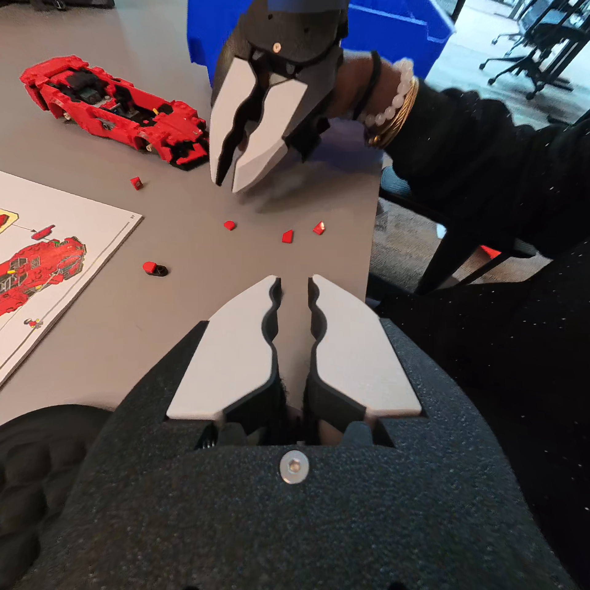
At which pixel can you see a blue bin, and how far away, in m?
(383, 41), 0.269 m

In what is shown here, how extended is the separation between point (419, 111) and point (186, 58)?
0.343 m

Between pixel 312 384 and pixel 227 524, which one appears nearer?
pixel 227 524

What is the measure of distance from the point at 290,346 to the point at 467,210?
0.917 ft

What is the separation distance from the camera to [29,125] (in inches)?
9.50

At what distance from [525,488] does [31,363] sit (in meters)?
0.297

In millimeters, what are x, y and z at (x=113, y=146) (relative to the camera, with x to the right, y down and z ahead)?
(-180, -148, 247)

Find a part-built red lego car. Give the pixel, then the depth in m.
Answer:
[112,108], 0.249 m

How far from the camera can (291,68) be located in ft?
0.597

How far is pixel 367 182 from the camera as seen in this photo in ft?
0.937

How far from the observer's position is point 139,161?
0.795ft

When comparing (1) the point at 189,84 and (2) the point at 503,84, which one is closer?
(1) the point at 189,84

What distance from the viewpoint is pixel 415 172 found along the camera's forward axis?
277 mm

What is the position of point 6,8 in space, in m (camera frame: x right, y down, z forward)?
(-0.404, -0.402, 0.347)

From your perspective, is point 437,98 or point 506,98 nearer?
point 437,98

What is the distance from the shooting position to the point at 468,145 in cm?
25.7

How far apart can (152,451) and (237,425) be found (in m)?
0.019

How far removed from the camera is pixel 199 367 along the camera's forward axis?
76 mm

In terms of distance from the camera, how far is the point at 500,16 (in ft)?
12.329
